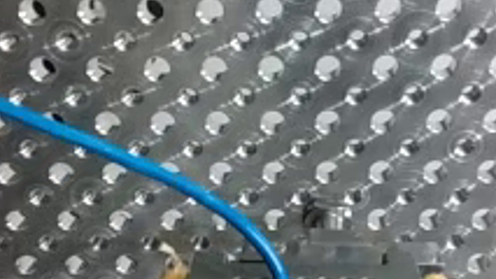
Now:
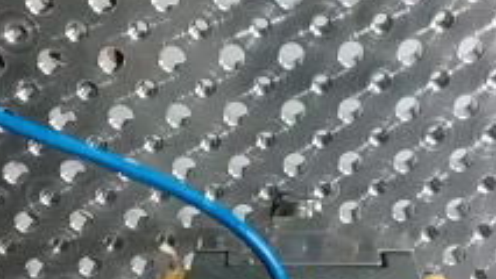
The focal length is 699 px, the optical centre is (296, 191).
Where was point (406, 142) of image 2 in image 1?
[436, 154]
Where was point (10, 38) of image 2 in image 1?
[62, 46]
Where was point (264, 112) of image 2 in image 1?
[299, 121]
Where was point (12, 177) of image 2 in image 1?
[58, 177]
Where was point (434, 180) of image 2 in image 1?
[461, 190]
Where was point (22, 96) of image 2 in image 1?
[70, 101]
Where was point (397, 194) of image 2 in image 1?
[424, 203]
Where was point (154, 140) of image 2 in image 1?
[194, 146]
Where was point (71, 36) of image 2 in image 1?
[119, 45]
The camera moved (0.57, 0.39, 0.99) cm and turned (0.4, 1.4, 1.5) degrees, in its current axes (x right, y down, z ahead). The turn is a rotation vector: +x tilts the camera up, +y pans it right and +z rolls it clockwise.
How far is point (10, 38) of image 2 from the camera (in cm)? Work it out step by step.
Match in image 1: (62, 46)
Lens distortion: small
With the camera's turn undone = (62, 46) rotated by (-0.4, -1.4, -1.5) degrees = (39, 56)
Parallax in x = 39 - 10 = 29 px
Pixels from centre = 39 - 296 = -257 px
Depth = (focal length × move right - pixels from centre × move ahead) / parallax = (699 × 0.57 - (-257) × 0.99) / 29 = (398.43 - (-254.43)) / 29 = 652.86 / 29 = 22.5 cm
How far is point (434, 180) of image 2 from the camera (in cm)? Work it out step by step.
Match in image 1: (461, 190)
Lens distortion: small
With the camera's turn undone = (461, 190) rotated by (-0.4, -1.4, -1.5) degrees = (443, 191)
Parallax in y = 191 - 180 = 11 px
Pixels from centre = 191 - 191 = 0 px
Depth = (focal length × move down - pixels from centre × move ahead) / parallax = (699 × 0.39 - 0 × 0.99) / 11 = (272.61 - 0) / 11 = 272.61 / 11 = 24.8 cm
